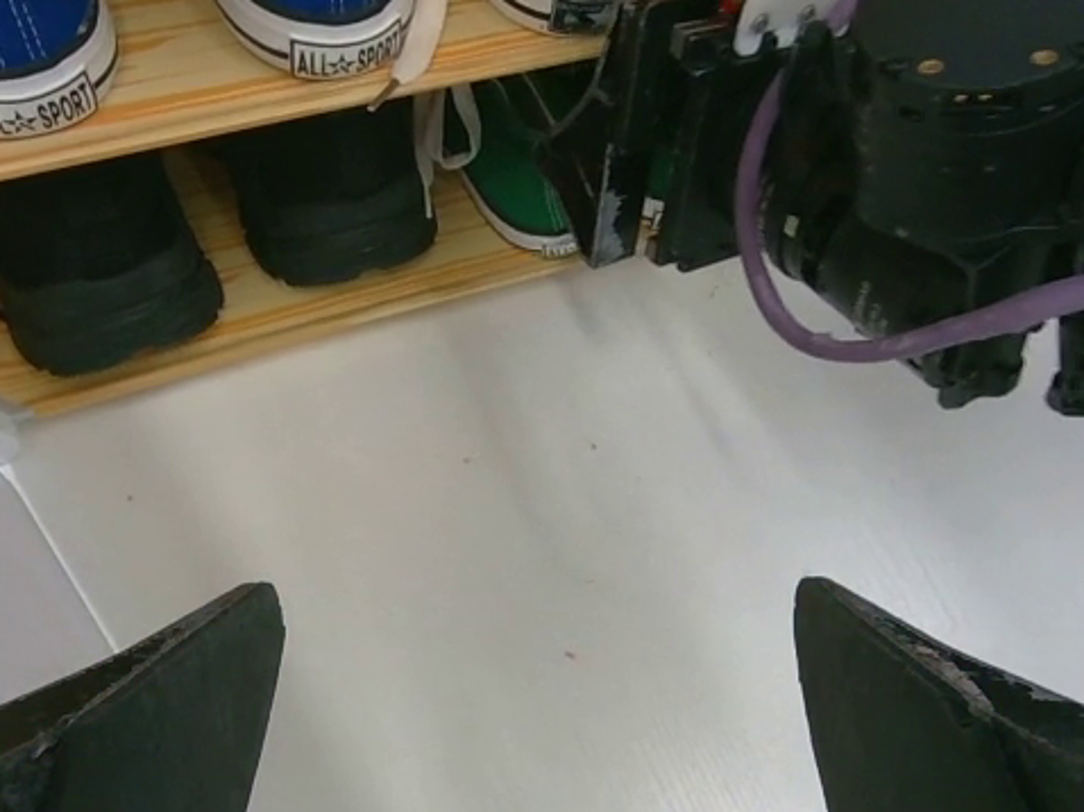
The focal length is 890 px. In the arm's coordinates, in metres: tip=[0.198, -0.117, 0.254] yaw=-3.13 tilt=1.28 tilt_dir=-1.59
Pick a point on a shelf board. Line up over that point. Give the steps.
Shelf board: at (187, 82)
Where the gripper would land: (476, 752)
Error right in the picture ≈ -0.104 m
Error up in the picture ≈ 0.191 m
Picture right, in the arm's axes = (cos(yaw), sin(yaw)) = (cos(-3.13), sin(-3.13)) = (-1.000, -0.012)
Picture up, in the arm's axes = (-sin(yaw), cos(yaw)) = (0.012, -1.000)
Move = error right × picture right + error up × picture up = -0.104 × (-1.000, -0.012) + 0.191 × (0.012, -1.000) = (0.106, -0.190) m
New position = tip + move = (0.198, -0.117) + (0.106, -0.190) = (0.304, -0.307) m
Length of the move = √(0.106² + (-0.190)²) = 0.218 m
Lined up already (within 0.02 m)? 0.218 ≥ 0.02, so no
